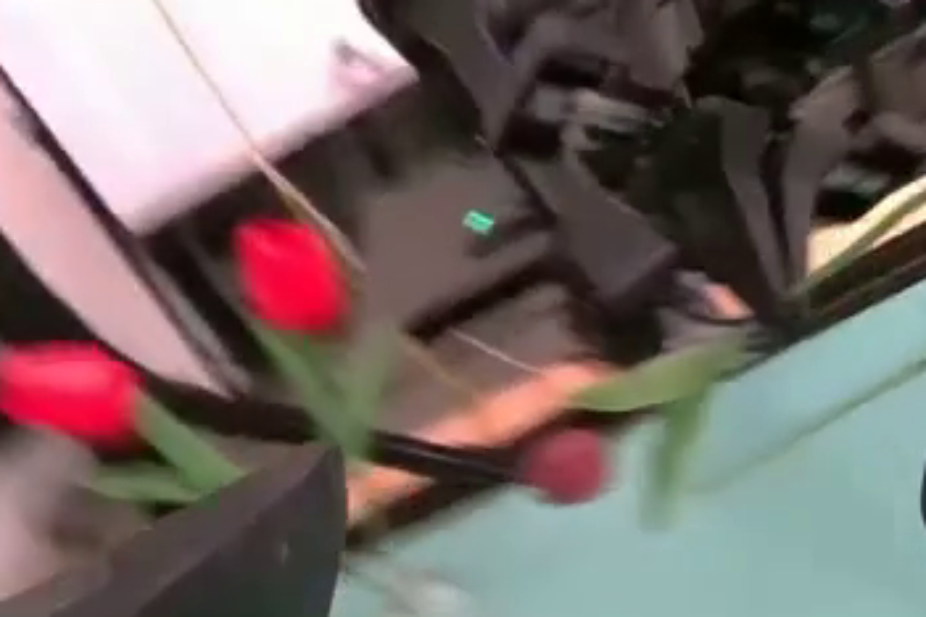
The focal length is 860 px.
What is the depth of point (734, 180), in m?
0.292
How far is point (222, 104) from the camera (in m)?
3.032
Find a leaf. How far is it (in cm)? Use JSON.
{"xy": [138, 483], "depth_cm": 36.8}
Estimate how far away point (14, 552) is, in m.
3.141
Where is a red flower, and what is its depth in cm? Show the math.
Location: (61, 386)
Edges: (56, 428), (77, 344)
Span in pixels = √((77 - 56)² + (428 - 344)²) = 87 px
Real span ≈ 3.3 cm
Depth = focal length · real span / span in pixels = 860 · 3.3 / 87 = 32.6 cm
